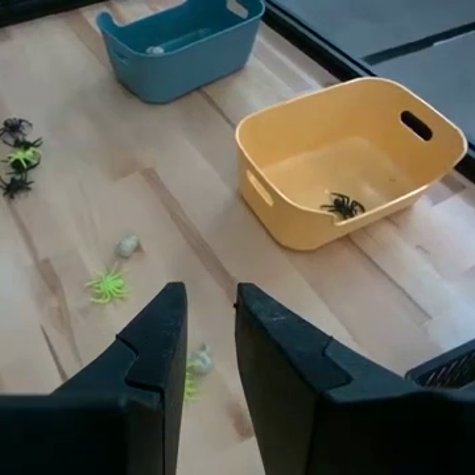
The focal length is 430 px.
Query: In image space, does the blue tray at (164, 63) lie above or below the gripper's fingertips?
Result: In the image, the blue tray at (164, 63) is above the gripper's fingertips.
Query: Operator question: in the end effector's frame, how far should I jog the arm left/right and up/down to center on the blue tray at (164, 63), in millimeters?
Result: The in-plane displacement from the gripper axis to the blue tray at (164, 63) amounts to 24 mm left and 63 mm up.
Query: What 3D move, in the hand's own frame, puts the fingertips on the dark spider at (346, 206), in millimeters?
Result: Measured from the fingertips in the gripper's frame, the dark spider at (346, 206) lies 121 mm right, 43 mm down and 226 mm forward.
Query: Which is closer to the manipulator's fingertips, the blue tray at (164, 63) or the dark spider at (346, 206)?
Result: It would be the dark spider.
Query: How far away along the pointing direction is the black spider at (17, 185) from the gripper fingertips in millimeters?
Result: Looks like 254 mm.
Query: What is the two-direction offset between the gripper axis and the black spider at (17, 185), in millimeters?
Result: Move the gripper 146 mm left and 33 mm down.
